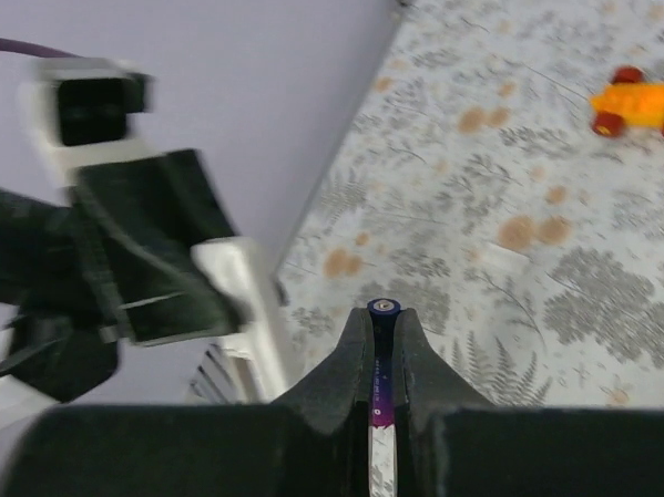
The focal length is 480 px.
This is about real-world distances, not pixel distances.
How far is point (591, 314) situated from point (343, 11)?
0.68 meters

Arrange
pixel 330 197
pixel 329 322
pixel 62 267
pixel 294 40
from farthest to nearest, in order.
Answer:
1. pixel 294 40
2. pixel 330 197
3. pixel 329 322
4. pixel 62 267

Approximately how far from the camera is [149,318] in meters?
0.27

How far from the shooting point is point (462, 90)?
2.024 ft

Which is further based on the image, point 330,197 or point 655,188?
point 330,197

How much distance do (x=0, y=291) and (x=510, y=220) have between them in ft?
1.41

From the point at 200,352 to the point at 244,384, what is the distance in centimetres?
64.4

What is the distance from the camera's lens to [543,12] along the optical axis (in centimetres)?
56.0

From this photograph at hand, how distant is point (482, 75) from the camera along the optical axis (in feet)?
1.96

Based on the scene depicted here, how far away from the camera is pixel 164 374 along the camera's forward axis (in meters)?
0.84

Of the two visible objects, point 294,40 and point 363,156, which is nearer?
point 363,156

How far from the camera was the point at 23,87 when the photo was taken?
64.1 centimetres

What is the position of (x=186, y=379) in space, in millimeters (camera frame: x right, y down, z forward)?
(-250, 229, 864)

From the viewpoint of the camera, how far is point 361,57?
0.88 meters

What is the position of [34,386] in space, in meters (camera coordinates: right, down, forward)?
(-0.213, 0.101, 0.370)

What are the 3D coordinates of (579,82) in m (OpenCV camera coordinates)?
(0.262, -0.177, 0.483)

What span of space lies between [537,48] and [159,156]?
1.520 feet

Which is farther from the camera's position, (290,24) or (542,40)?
(290,24)

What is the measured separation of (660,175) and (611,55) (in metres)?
0.16

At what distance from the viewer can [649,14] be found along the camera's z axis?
44.9cm

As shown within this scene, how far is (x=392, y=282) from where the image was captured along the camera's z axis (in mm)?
583

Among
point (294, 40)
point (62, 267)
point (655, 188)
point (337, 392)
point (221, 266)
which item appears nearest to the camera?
point (337, 392)

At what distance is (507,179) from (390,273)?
18.0 centimetres
